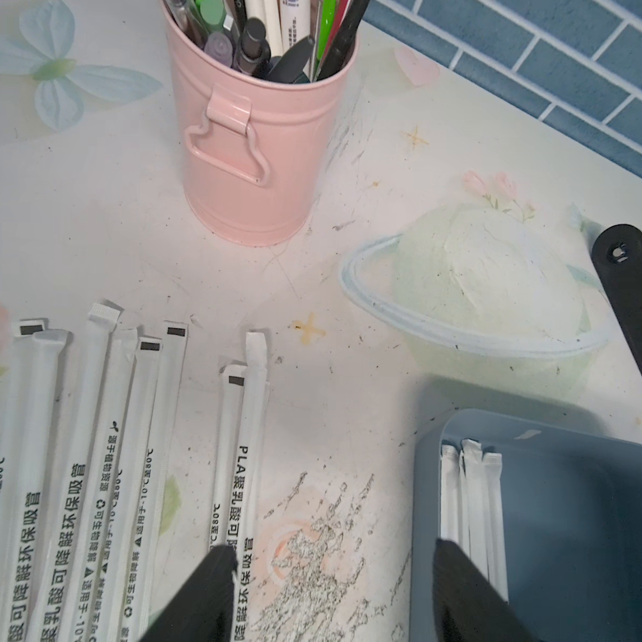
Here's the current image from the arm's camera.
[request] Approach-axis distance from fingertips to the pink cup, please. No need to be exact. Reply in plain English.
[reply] Estimated 14 centimeters.
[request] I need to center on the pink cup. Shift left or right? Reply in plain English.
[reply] Left!
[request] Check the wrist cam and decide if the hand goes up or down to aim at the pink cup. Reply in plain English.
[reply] Up, toward the pink cup.
